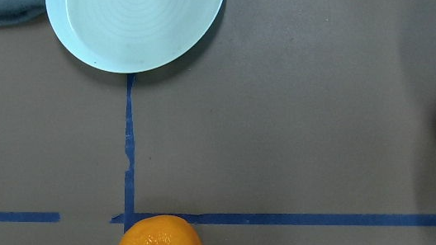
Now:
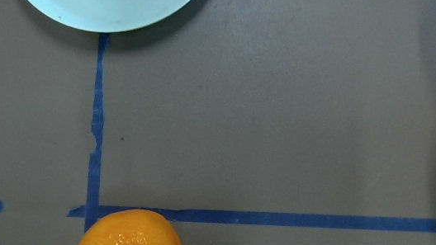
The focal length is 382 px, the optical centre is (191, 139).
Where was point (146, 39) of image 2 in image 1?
[165, 74]
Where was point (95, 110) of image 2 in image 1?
[127, 135]
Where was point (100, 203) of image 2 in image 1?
[135, 211]
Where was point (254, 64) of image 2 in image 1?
[256, 89]
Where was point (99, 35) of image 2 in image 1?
[127, 75]
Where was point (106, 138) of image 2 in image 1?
[137, 158]
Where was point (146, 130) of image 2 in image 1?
[169, 149]
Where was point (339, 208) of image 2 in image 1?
[335, 207]
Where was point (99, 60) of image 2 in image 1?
[128, 95]
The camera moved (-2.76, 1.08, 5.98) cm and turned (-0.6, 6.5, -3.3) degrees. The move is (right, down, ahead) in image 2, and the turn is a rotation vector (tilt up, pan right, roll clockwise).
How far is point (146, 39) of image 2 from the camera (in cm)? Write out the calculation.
Same point in image 1: (165, 74)
Lens distortion: small
Without the rotation = (165, 74) rotated by (0.6, -6.5, 3.3) degrees = (125, 66)
Parallax in y = 66 - 39 = 27 px
Pixels from centre = 66 - 139 = -73 px
Depth = (focal length × move down - pixels from centre × move ahead) / parallax = (382 × 1.08 - (-73) × 5.98) / 27 = (412.56 - (-436.54)) / 27 = 849.1 / 27 = 31.4 cm
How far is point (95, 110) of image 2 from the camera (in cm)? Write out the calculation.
Same point in image 1: (127, 135)
Lens distortion: small
Without the rotation = (127, 135) rotated by (0.6, -6.5, 3.3) degrees = (82, 126)
Parallax in y = 126 - 110 = 16 px
Pixels from centre = 126 - 139 = -13 px
Depth = (focal length × move down - pixels from centre × move ahead) / parallax = (382 × 1.08 - (-13) × 5.98) / 16 = (412.56 - (-77.74)) / 16 = 490.3 / 16 = 30.6 cm
